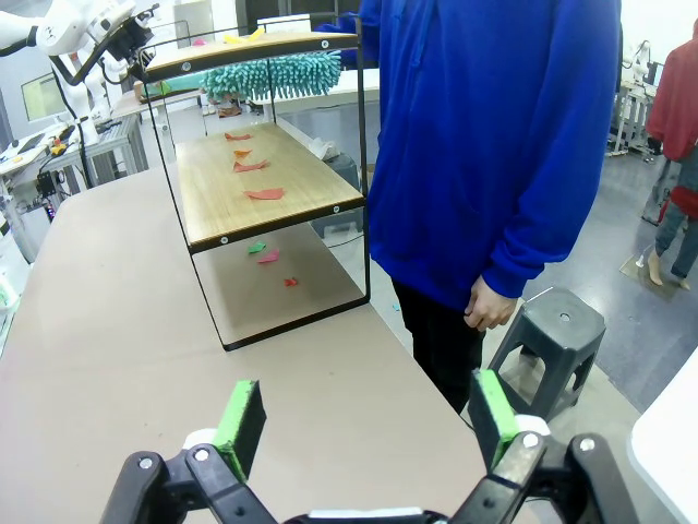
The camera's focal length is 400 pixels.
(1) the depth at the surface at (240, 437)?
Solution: Around 0.112 metres.
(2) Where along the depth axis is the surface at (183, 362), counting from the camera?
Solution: Around 0.465 metres.
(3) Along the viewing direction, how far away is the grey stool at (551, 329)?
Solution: Around 1.069 metres.
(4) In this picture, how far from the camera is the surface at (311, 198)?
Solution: Around 0.448 metres.
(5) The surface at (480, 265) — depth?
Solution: Around 0.604 metres.
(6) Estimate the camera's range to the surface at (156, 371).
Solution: Around 0.454 metres.
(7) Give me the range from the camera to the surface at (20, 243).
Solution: Around 1.937 metres.
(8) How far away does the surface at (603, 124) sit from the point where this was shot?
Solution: Around 0.383 metres.
